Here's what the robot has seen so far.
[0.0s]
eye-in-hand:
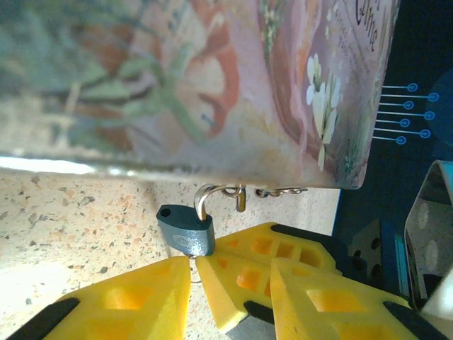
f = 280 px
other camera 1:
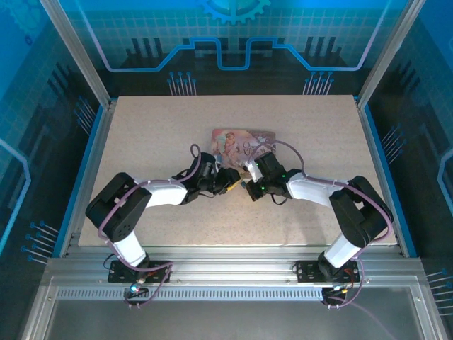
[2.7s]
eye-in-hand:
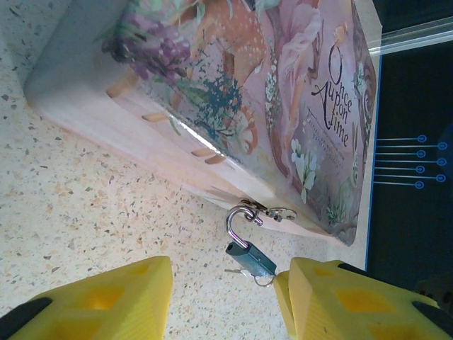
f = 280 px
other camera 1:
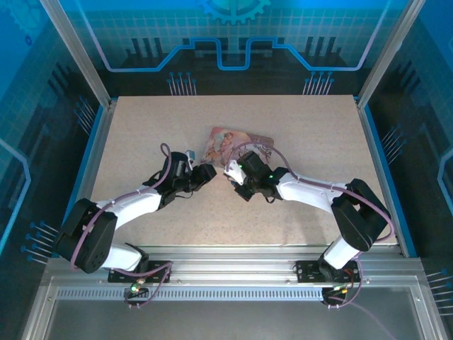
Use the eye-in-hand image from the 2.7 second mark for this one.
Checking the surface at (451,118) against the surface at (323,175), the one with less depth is the surface at (323,175).
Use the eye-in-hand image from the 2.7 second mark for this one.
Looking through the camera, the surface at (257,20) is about four inches away.
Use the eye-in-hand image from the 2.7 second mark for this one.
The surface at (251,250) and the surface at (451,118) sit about twenty-seven inches from each other.
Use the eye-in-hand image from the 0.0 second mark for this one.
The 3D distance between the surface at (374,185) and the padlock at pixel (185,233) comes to twenty-three inches.
